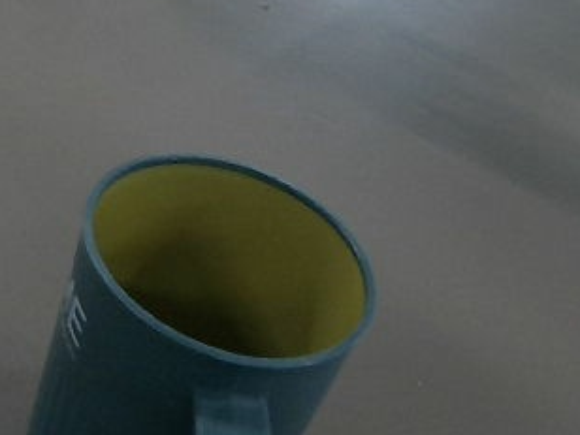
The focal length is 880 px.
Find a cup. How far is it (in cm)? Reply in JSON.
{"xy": [217, 307], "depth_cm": 28.3}
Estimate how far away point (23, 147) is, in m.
0.412
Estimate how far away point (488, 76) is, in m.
0.650
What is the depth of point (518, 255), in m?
0.454
